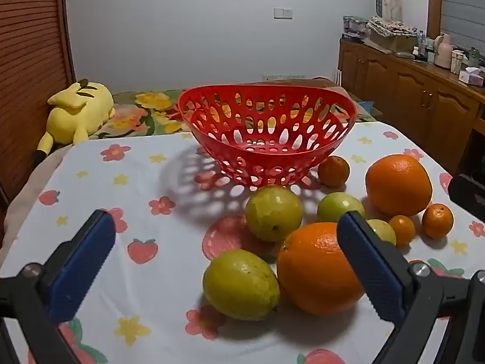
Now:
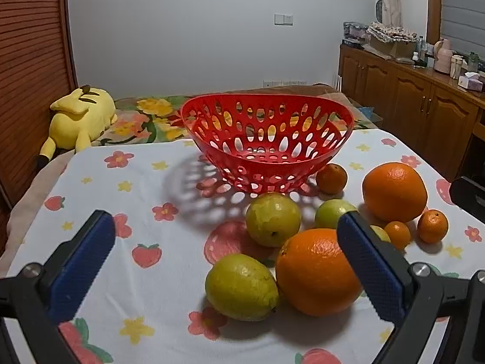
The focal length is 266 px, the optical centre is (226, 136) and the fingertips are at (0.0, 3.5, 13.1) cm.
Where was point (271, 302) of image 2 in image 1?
[272, 300]
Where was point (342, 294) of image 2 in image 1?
[345, 292]
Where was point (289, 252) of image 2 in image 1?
[290, 247]
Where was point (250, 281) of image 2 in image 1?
[251, 279]
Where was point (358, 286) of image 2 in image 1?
[359, 286]
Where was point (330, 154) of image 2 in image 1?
[332, 145]
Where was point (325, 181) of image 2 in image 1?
[327, 174]
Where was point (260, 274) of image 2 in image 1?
[261, 272]
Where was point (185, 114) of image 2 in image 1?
[183, 106]
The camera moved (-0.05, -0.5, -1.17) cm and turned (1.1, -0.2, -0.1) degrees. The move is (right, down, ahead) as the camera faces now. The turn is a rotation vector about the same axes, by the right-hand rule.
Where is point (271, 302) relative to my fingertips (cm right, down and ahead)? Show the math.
Same point in image 1: (272, 300)
Lens distortion: too large to triangulate
Depth ≈ 18.5 cm
Right of the camera ≈ 3.7 cm
Down from the camera ≈ 13.6 cm
From the fingertips = (right, down, depth) − fingertips = (3.7, 13.6, 18.5) − (0.0, 3.5, 13.1) = (3.7, 10.1, 5.4) cm
Is that point where the fingertips would close? no
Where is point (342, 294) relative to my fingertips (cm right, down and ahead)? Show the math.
Same point in image 1: (345, 292)
Lens distortion: too large to triangulate
Depth ≈ 16.9 cm
Right of the camera ≈ 9.2 cm
Down from the camera ≈ 12.6 cm
From the fingertips = (right, down, depth) − fingertips = (9.2, 12.6, 16.9) − (0.0, 3.5, 13.1) = (9.2, 9.1, 3.8) cm
Is that point where the fingertips would close? no
